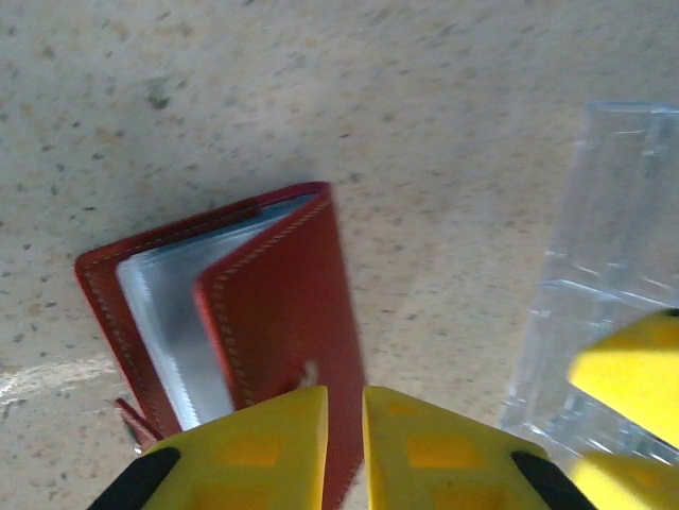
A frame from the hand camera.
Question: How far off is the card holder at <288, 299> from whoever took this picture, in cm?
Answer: 11.1 centimeters

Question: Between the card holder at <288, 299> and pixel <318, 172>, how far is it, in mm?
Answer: 58 millimeters

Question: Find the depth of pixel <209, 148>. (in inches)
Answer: 5.1 inches

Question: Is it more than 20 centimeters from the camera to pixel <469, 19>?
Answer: no

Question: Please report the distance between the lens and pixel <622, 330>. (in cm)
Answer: 14.5 centimeters

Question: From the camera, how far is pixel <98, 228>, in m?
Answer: 0.121 meters

